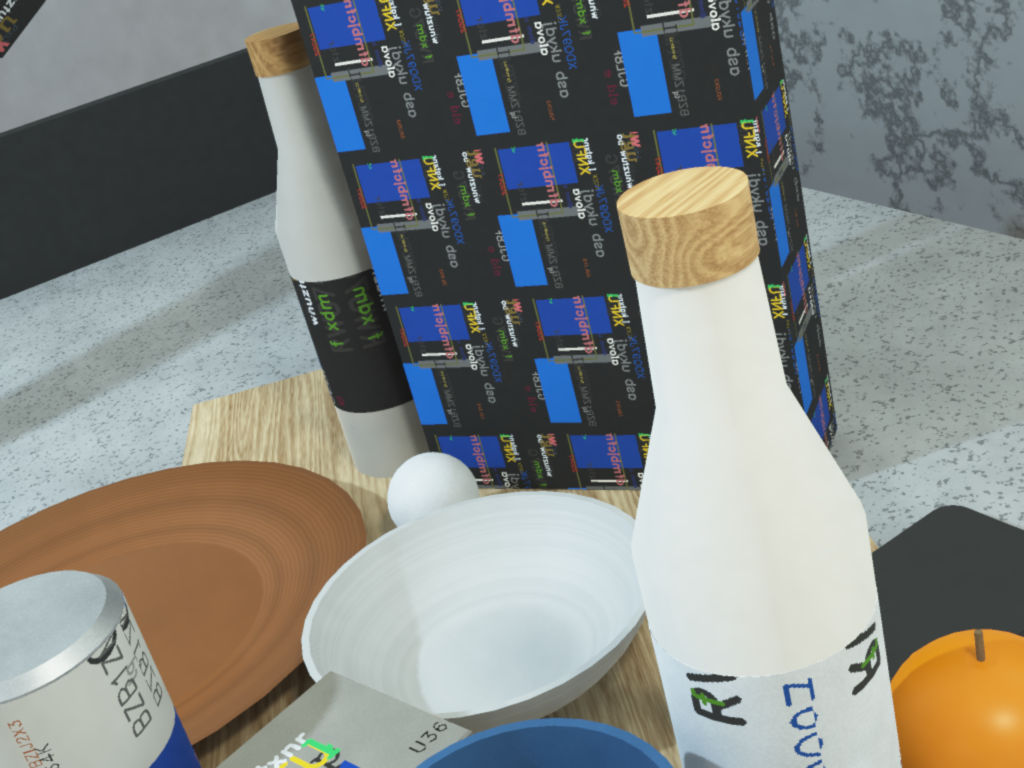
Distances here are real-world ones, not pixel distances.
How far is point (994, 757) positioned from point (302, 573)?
1.103 ft

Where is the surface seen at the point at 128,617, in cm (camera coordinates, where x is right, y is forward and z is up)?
(-12.2, 42.1, -7.4)

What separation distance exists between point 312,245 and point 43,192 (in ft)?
1.949

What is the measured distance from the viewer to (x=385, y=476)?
2.294 feet

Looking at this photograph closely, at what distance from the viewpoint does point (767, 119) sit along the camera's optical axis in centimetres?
53.1

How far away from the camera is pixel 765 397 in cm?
30.9

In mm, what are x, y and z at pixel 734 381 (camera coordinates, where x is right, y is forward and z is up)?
(51, 304, 1)

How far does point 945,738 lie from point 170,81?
96.6 cm

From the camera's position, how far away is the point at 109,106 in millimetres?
1147

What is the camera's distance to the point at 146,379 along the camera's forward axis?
35.59 inches

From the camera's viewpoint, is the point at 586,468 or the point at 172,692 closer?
the point at 172,692

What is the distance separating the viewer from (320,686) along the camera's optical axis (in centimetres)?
43.7

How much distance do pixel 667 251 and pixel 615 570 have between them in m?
0.273

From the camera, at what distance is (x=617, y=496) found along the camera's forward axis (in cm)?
62.9

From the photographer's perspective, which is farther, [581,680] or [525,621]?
[525,621]

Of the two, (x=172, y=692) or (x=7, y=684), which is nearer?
(x=7, y=684)

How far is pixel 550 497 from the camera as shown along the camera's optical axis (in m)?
0.572
